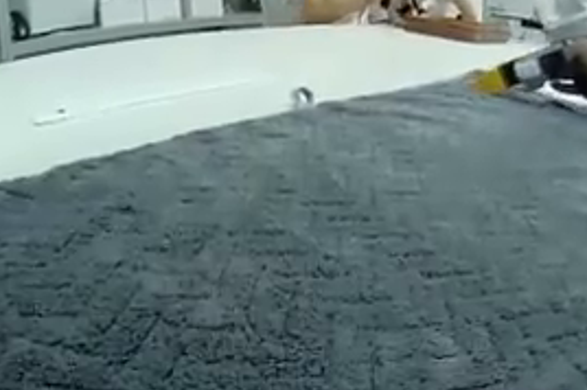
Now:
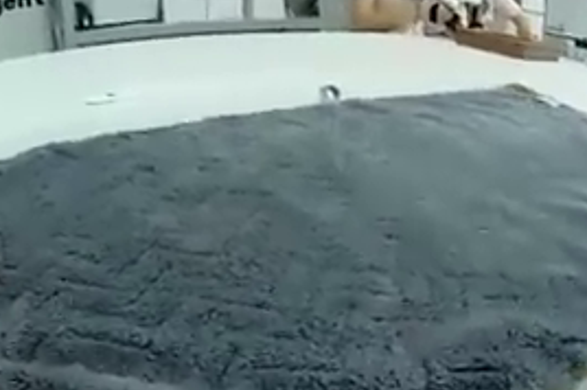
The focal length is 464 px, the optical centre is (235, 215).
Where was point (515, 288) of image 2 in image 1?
[570, 321]
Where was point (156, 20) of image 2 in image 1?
[93, 25]
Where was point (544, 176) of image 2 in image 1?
[549, 177]
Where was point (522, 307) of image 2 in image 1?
[586, 343]
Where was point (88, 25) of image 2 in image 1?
[25, 34]
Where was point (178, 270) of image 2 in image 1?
[197, 354]
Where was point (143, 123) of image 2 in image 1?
[104, 146]
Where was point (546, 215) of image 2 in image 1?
[568, 226]
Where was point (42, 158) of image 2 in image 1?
out of view
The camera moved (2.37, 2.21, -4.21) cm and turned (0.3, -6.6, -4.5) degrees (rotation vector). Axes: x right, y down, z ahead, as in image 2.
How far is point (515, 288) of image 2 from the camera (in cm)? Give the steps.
Same point in image 1: (570, 321)
Lens distortion: too large to triangulate
Estimated depth ≈ 16.9 cm
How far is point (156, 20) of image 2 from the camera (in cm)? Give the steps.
Same point in image 1: (93, 25)
Lens distortion: too large to triangulate
Estimated depth ≈ 229.2 cm
